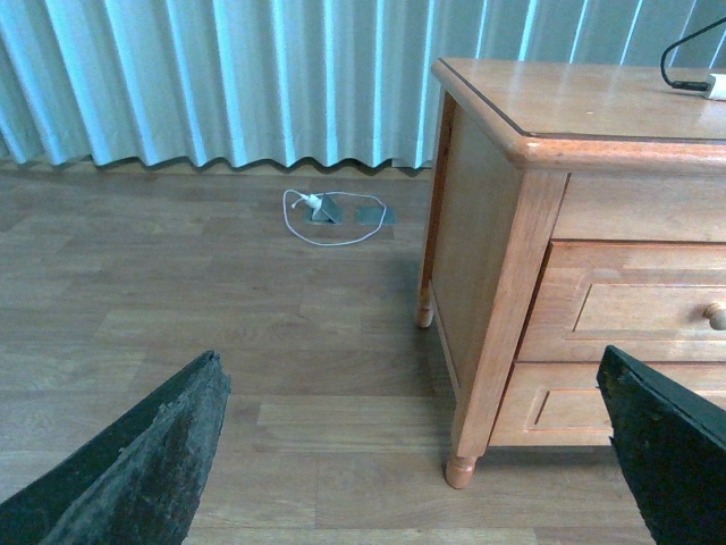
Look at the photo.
How far is the drawer near (639, 298) from my fingertips? Give it in cm. Digits only.
42.4
